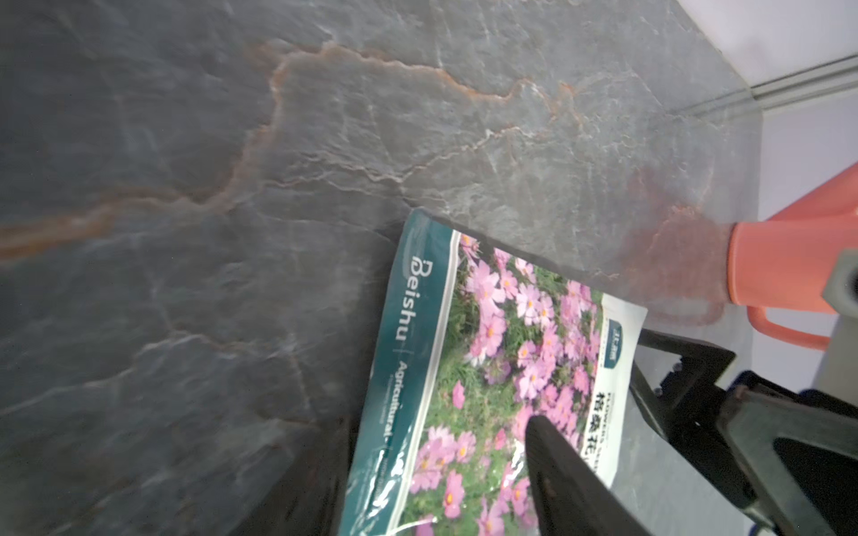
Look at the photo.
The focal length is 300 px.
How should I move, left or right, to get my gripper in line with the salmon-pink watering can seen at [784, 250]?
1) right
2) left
1) right
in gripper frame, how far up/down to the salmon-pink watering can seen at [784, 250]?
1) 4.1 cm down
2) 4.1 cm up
1) 4.1 cm down
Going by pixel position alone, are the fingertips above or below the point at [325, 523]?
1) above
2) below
1) above
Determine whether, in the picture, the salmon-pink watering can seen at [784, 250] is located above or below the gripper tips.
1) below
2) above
2) above
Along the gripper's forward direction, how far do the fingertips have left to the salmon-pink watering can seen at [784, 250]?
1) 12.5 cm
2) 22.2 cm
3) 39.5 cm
2) 22.2 cm
